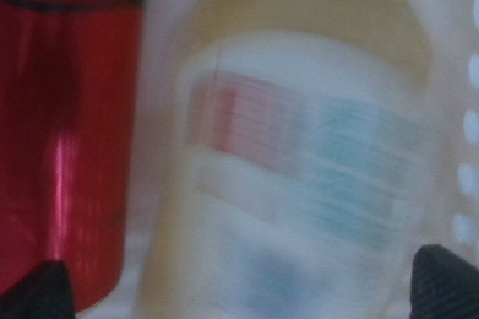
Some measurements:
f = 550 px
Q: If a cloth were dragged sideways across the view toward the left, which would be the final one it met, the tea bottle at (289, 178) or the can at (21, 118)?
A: the can
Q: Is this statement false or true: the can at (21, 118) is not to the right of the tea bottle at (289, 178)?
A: true
